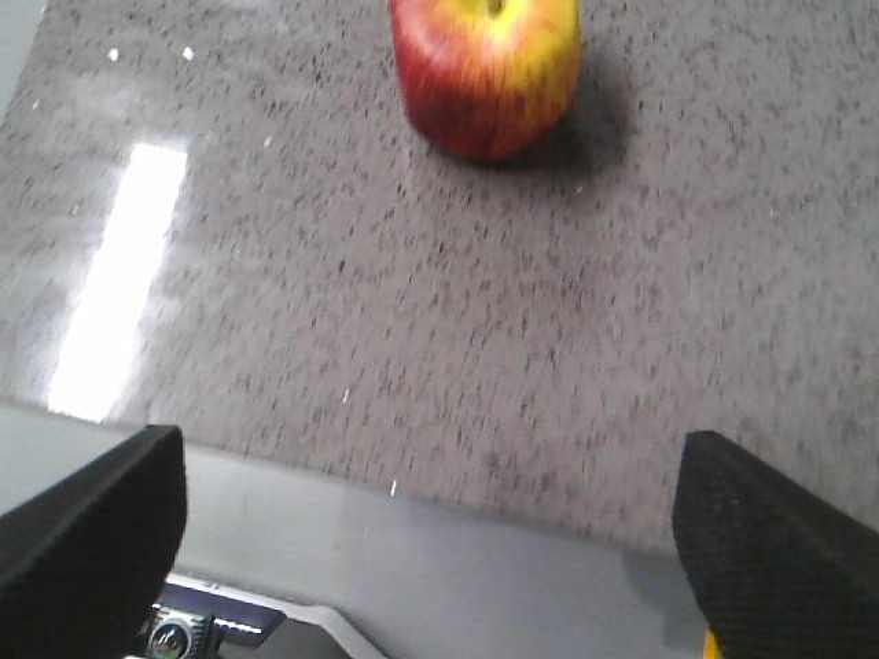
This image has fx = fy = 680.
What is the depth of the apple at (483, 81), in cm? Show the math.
Physical span: about 6.0 cm
Edges: (400, 81), (576, 81)
Span in pixels = 576 - 400 = 176 px
Distance from the camera = focal length * physical span / span in pixels = 680 * 6.0 / 176 = 23.2 cm
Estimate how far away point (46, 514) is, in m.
0.084
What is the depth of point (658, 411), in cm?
25.2
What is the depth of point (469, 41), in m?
0.216
